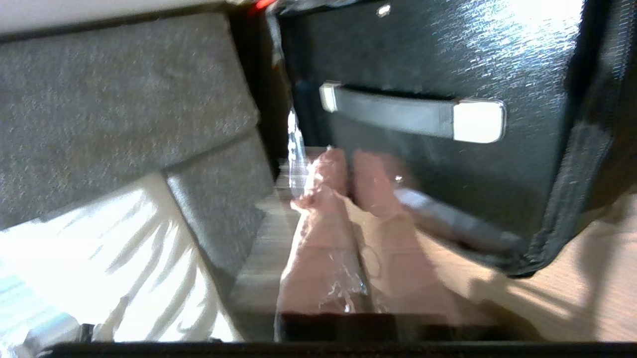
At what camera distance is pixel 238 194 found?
72.3 cm

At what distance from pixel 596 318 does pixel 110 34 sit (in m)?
0.780

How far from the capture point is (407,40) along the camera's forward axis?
0.732 feet

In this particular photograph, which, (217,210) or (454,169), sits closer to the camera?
(454,169)

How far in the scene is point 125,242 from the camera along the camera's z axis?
2.051 feet

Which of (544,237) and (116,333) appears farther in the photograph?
(116,333)

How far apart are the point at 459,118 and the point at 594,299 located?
0.304 metres

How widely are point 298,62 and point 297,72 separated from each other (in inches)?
0.42

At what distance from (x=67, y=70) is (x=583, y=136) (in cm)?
64.5

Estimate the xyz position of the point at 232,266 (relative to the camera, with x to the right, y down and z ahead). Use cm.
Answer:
(-20.5, 20.1, 75.0)

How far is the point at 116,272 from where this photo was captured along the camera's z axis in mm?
628

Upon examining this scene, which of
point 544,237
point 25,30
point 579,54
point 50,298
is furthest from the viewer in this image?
point 50,298

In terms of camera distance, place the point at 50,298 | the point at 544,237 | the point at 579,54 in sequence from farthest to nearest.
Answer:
the point at 50,298, the point at 544,237, the point at 579,54

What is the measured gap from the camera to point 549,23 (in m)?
0.155

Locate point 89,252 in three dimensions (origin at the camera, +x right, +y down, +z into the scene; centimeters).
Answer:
(-43.2, 13.6, 59.8)

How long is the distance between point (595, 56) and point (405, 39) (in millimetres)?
110

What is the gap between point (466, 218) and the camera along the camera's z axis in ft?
0.813

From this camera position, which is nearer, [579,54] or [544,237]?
[579,54]

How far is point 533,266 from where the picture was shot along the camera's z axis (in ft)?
0.709

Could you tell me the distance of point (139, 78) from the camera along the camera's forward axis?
55.0cm

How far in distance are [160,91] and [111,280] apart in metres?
0.382

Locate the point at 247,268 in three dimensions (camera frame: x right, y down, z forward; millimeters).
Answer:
(-174, 212, 772)

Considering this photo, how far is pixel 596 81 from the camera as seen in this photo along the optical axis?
5.92 inches
